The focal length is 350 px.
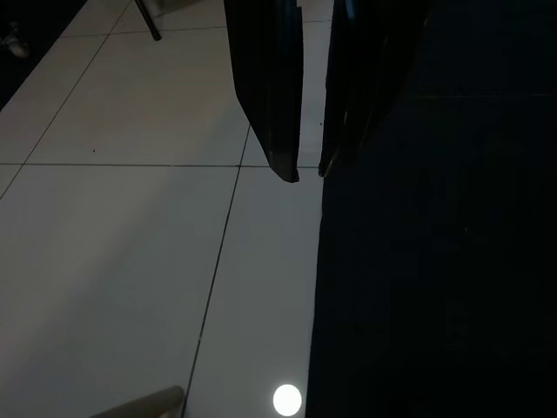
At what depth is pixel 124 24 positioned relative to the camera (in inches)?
39.57

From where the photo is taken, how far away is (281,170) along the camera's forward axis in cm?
9.5

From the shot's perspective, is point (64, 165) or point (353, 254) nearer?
point (353, 254)

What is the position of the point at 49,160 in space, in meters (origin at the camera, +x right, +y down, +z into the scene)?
(-0.527, -0.102, 0.810)

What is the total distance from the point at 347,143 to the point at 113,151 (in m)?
0.824

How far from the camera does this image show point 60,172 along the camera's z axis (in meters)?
0.797

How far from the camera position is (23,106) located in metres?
0.875

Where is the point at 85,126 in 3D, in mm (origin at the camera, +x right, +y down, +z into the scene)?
(-455, -184, 831)

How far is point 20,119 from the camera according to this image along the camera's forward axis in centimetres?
85.8

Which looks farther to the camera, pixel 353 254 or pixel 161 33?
pixel 161 33

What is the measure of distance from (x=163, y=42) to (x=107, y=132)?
294 millimetres

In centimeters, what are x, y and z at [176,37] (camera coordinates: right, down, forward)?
(-27.0, -44.2, 93.0)

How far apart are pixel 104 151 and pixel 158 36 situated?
358mm

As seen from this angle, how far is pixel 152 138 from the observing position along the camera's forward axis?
800 millimetres

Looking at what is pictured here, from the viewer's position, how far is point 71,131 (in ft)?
2.727

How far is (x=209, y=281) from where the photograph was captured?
0.587 metres

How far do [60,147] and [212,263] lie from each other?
503 millimetres

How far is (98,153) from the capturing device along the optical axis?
0.803m

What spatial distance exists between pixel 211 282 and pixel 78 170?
0.448 metres

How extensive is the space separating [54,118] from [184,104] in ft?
1.070
